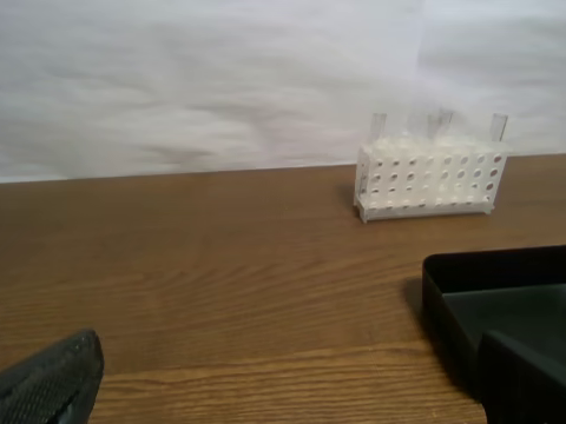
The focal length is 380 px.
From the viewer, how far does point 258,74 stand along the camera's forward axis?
566mm

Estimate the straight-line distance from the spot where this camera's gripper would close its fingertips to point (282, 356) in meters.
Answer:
0.225

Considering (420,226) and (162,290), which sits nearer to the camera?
(162,290)

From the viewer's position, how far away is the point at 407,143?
483mm

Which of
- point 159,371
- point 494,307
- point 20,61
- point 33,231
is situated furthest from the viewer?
point 20,61

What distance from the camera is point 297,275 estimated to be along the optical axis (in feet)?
1.303

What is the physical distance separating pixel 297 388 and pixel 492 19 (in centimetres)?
58.8

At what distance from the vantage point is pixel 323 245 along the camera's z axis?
0.443 metres

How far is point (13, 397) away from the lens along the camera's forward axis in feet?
0.226

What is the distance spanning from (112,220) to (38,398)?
17.93 inches

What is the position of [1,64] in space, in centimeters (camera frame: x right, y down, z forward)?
(-38.6, -20.3, 52.4)

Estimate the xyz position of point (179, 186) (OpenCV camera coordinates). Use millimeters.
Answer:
(-157, -39, 583)

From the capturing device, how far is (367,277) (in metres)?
0.392

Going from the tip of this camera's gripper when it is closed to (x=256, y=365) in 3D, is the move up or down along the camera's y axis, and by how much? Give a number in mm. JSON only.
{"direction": "down", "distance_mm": 85}

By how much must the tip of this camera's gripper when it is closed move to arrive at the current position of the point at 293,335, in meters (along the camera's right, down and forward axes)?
(0.008, 0.069, 0.229)

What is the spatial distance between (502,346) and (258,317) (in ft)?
0.905

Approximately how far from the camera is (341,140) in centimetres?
63.3

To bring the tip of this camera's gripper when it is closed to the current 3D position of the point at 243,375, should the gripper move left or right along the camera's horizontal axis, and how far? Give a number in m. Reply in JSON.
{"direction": "left", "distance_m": 0.031}

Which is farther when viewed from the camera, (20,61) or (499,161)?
(20,61)

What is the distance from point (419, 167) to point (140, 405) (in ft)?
1.242

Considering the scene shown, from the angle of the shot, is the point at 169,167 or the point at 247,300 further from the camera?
the point at 169,167

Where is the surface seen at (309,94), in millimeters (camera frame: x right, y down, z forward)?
(41, -181, 588)

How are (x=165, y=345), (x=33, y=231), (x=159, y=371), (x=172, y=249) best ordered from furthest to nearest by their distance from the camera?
(x=33, y=231)
(x=172, y=249)
(x=165, y=345)
(x=159, y=371)

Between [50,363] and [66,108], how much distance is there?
583mm

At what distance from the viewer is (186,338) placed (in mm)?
323

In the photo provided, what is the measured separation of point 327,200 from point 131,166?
1.053 feet

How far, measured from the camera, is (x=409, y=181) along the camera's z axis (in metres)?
0.468
